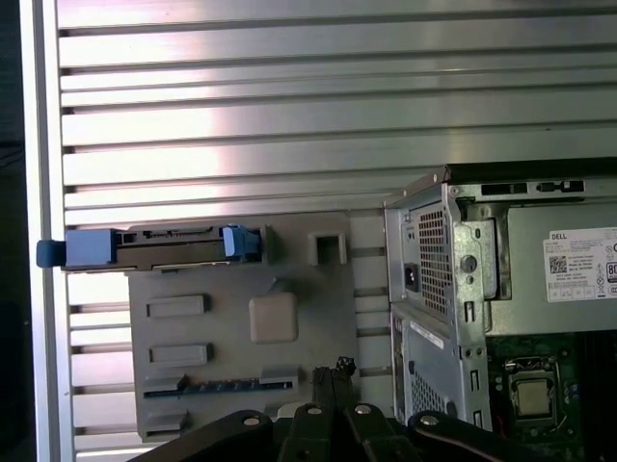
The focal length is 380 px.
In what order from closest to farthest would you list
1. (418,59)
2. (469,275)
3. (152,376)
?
1. (469,275)
2. (152,376)
3. (418,59)

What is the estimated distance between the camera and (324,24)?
38.7cm

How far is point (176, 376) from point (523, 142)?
41.8 centimetres

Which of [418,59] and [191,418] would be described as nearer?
[191,418]

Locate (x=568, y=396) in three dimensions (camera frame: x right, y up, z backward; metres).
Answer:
(0.249, -0.154, -0.361)

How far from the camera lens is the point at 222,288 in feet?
1.209

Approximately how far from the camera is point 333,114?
38.5cm

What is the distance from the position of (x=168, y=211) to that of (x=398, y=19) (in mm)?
305

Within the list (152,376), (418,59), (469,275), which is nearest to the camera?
(469,275)

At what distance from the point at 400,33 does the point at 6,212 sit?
1309 millimetres

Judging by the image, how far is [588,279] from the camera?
0.225 metres

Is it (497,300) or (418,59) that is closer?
(497,300)

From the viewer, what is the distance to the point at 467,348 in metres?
0.209

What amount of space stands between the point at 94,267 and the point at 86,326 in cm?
19.5

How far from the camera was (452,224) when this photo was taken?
0.211 meters

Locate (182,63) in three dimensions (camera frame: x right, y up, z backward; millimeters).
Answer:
(-128, 175, -385)

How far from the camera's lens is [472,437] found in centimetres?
9.9

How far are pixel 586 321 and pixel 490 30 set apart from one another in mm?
313

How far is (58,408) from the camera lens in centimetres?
37.1

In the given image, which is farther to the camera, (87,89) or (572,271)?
(87,89)

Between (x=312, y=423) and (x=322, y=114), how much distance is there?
33.2 cm

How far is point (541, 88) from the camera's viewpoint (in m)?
0.391

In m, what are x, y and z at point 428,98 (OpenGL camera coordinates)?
(0.122, 0.140, -0.388)
